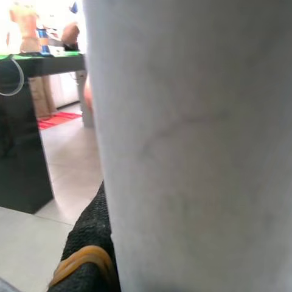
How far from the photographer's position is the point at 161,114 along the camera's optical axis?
0.157ft

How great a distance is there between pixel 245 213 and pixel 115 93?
0.122 ft

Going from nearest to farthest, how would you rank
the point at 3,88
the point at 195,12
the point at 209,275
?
the point at 195,12 → the point at 209,275 → the point at 3,88

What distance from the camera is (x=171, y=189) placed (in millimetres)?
53

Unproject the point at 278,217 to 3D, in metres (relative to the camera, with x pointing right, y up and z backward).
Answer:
(0.029, -0.015, -0.051)

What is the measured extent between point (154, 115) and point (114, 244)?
0.037 metres

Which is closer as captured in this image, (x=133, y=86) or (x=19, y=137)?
(x=133, y=86)

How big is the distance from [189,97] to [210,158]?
0.013 meters

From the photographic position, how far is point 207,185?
0.165ft

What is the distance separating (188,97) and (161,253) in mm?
39

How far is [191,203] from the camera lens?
2.08 inches

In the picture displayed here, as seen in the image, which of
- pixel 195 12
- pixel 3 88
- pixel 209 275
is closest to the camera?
pixel 195 12

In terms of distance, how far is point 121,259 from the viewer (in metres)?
0.065

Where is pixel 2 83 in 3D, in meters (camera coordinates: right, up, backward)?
(-0.552, 0.240, -0.975)

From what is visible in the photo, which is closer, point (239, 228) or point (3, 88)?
point (239, 228)

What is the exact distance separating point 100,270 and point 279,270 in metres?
0.044

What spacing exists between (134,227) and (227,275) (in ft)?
0.085

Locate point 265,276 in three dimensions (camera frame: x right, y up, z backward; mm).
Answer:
(30, -33, -59)

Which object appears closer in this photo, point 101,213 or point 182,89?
point 182,89

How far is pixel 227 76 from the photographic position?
0.042 meters

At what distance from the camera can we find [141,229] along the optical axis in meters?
0.060

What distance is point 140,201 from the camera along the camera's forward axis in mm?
58

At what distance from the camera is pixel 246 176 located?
1.88 inches
